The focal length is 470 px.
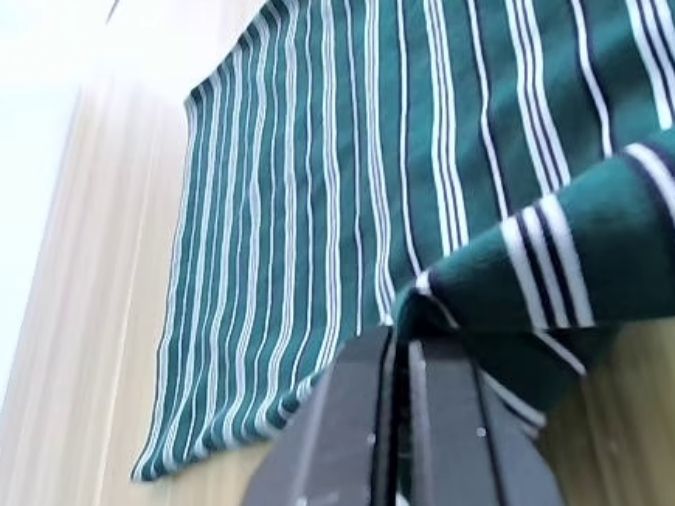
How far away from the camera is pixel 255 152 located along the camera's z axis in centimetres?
30.4

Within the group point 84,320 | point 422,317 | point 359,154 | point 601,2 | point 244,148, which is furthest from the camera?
point 84,320

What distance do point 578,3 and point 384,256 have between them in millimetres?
103

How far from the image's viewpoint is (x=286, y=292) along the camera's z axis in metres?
0.235

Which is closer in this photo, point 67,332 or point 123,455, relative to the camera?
point 123,455

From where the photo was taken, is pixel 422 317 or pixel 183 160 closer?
pixel 422 317

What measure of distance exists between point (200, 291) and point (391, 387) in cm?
25.8

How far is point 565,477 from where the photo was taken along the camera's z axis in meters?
0.114

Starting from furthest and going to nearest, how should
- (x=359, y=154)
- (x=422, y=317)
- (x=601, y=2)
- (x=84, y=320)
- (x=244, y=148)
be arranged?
(x=84, y=320), (x=244, y=148), (x=359, y=154), (x=601, y=2), (x=422, y=317)

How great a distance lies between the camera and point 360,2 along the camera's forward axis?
248mm

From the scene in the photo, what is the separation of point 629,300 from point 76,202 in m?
0.706

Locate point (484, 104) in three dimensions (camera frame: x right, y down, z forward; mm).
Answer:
(51, -52, 162)

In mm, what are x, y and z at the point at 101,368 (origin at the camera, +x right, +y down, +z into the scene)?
(-200, 100, 426)

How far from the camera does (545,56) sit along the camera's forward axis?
0.483 feet

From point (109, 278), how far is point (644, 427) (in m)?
0.475

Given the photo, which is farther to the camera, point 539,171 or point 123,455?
point 123,455

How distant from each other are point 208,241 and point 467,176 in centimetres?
21.2

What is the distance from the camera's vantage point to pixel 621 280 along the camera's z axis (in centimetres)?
8.0

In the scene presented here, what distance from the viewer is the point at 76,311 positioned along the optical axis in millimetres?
534

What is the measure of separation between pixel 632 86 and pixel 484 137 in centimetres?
4.6

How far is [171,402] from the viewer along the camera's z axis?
0.304 metres

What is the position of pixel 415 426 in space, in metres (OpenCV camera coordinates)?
(0.011, 0.025, 0.065)

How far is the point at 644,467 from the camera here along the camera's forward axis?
101 mm
